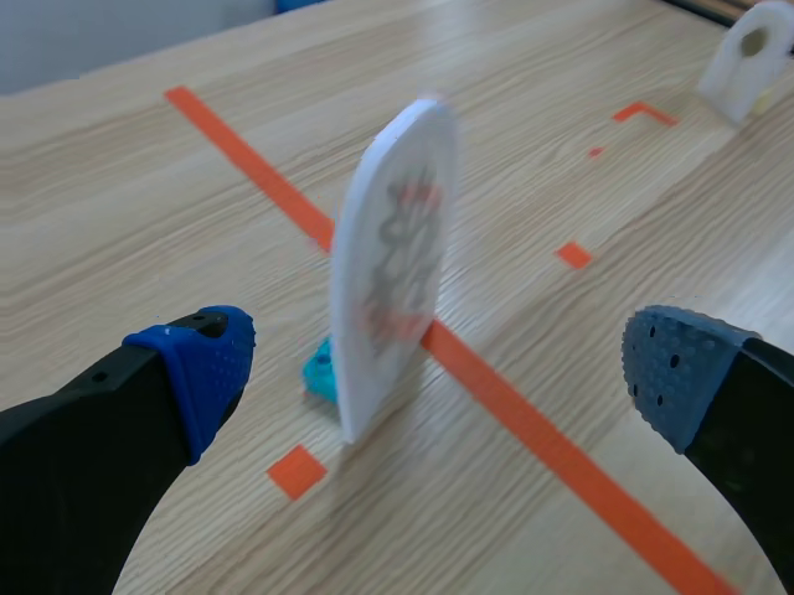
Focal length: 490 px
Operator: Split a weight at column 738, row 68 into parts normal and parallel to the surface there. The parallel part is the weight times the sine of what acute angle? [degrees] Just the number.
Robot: 86
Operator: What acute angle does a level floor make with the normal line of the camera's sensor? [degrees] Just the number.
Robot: 53
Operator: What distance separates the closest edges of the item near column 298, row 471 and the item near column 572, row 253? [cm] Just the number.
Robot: 20
